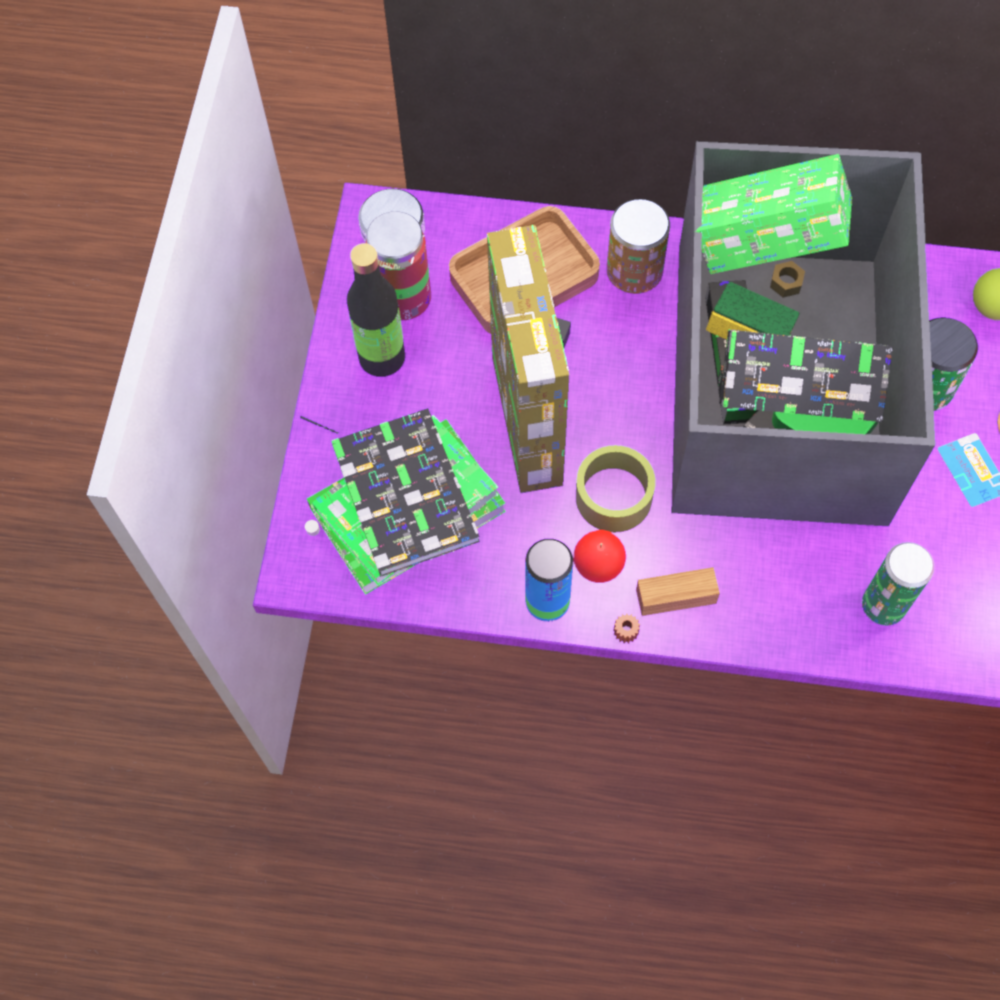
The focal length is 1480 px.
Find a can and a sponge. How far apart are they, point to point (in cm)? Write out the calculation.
Can: pixel (897, 583), depth ≈ 160.3 cm
Sponge: pixel (750, 313), depth ≈ 179.1 cm
Offset in the image plane ≈ 34.1 cm
Depth offset = 179.1 - 160.3 = 18.8 cm
Total distance = √(offset in the image plane² + depth offset²) = √(34.1² + 18.8²) = 38.9 cm
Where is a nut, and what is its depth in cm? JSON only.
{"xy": [787, 271], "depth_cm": 190.3}
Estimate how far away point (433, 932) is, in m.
2.412
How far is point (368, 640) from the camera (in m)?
2.617
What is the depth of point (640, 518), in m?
1.759
